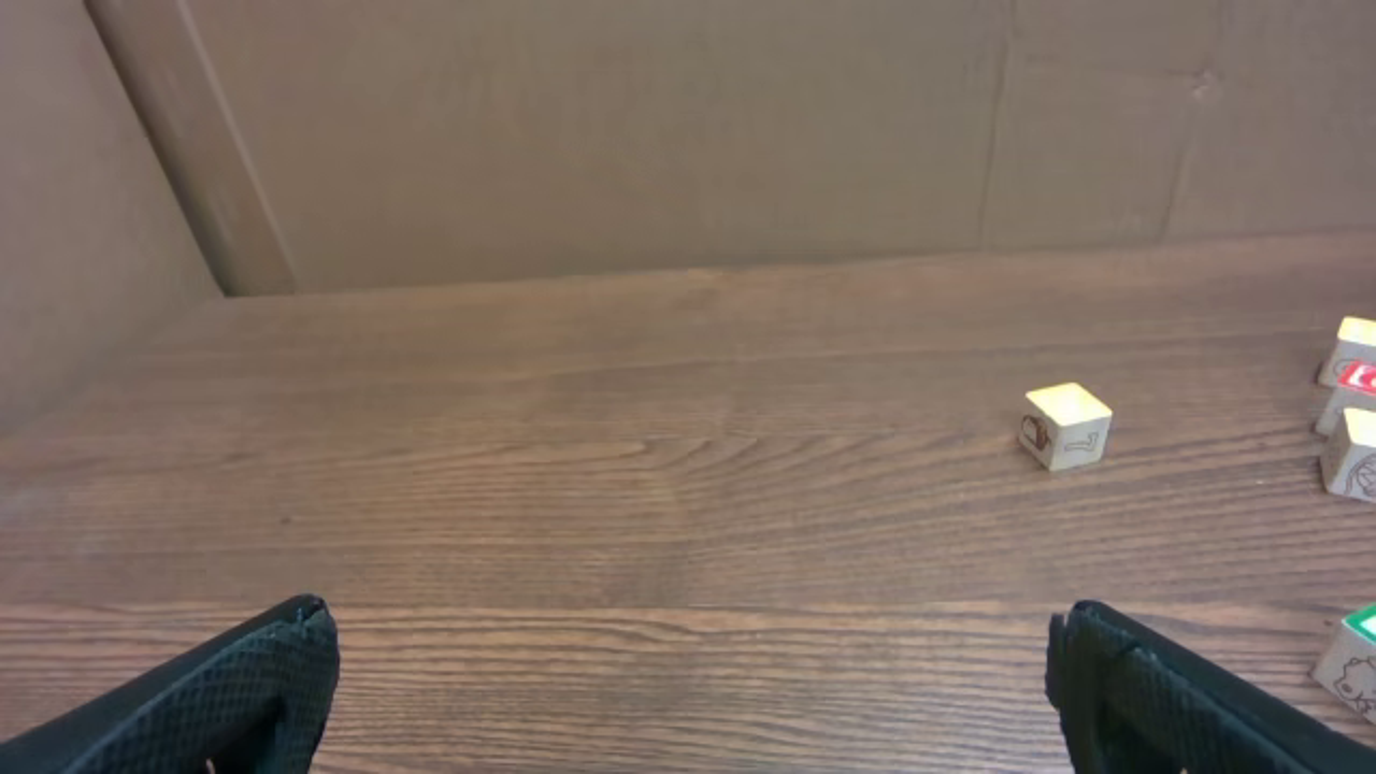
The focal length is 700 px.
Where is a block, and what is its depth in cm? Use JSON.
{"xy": [1063, 433], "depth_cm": 34.0}
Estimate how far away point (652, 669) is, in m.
0.28
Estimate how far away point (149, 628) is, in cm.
32.5
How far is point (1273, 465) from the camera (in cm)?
33.9
